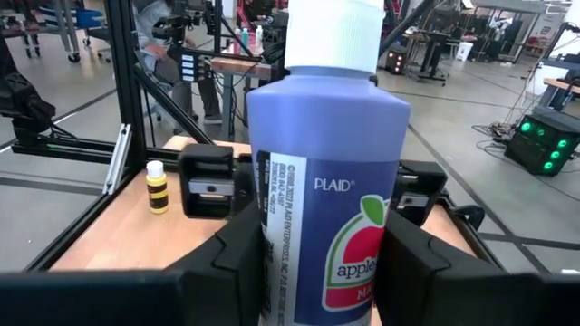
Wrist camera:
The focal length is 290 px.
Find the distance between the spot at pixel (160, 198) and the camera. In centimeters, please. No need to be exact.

54

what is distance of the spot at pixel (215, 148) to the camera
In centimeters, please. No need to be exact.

19

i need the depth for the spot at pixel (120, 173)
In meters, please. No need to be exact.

0.61

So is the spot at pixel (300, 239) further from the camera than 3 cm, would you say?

yep

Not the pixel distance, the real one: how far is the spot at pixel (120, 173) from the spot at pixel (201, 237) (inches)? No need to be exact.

10

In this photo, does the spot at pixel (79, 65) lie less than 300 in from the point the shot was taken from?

yep

